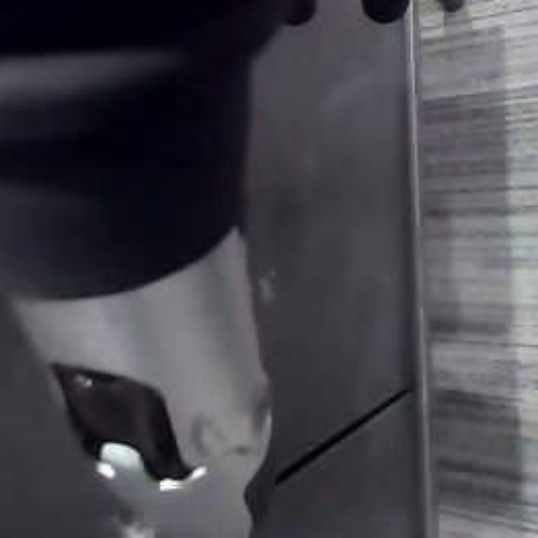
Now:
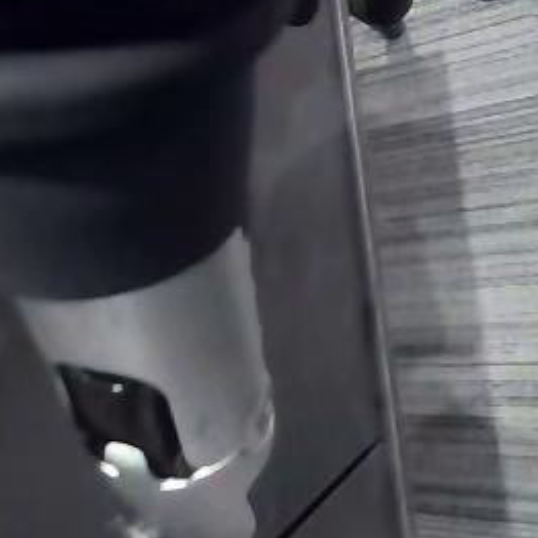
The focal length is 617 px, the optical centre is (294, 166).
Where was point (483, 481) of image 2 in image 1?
[501, 461]
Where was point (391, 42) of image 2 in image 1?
[448, 14]
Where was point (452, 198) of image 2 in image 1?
[497, 175]
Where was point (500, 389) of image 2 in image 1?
[527, 370]
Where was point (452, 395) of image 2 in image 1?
[479, 373]
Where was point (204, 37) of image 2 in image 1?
on the gripper
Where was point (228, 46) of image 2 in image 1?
on the gripper
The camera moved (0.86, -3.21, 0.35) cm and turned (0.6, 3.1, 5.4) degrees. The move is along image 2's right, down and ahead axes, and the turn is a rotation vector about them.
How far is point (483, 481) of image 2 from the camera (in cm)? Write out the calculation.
In image 1: (501, 461)
Lens distortion: small
With the camera's turn undone = (501, 461) rotated by (-0.6, -3.1, -5.4) degrees = (492, 445)
Shift in y = 445 - 481 = -36 px
Pixels from centre = 445 - 166 = 279 px
Depth = (focal length * move down - pixels from centre * move ahead) / shift = (617 * (-3.21) - 279 * 0.35) / (-36) = (-1980.57 - 97.65) / (-36) = -2078.22 / (-36) = 57.7 cm
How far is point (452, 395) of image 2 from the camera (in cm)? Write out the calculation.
In image 1: (479, 373)
Lens distortion: small
With the camera's turn undone = (479, 373) rotated by (-0.6, -3.1, -5.4) degrees = (462, 360)
Shift in y = 360 - 395 = -35 px
Pixels from centre = 360 - 166 = 194 px
Depth = (focal length * move down - pixels from centre * move ahead) / shift = (617 * (-3.21) - 194 * 0.35) / (-35) = (-1980.57 - 67.9) / (-35) = -2048.47 / (-35) = 58.5 cm
